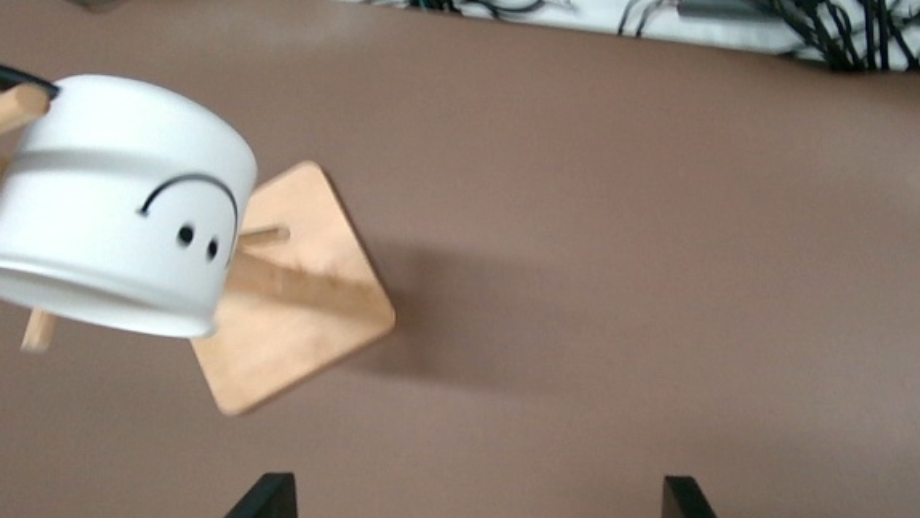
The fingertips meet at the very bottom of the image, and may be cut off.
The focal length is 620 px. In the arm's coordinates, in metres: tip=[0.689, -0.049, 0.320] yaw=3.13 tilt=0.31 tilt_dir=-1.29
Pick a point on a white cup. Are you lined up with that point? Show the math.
White cup: at (125, 190)
Going straight down, the gripper lands at: (546, 438)
Error right in the picture ≈ -0.130 m
Error up in the picture ≈ 0.104 m
Picture right, in the arm's axes = (cos(yaw), sin(yaw)) = (cos(3.13), sin(3.13)) = (-1.000, 0.012)
Picture up, in the arm's axes = (-sin(yaw), cos(yaw)) = (-0.012, -1.000)
Move = error right × picture right + error up × picture up = -0.130 × (-1.000, 0.012) + 0.104 × (-0.012, -1.000) = (0.129, -0.106) m
Target = tip + move = (0.689, -0.049) + (0.129, -0.106) = (0.818, -0.155) m
Distance to move = √(0.129² + (-0.106)²) = 0.167 m
Lined up (within 0.02 m)? 0.167 ≥ 0.02, so no
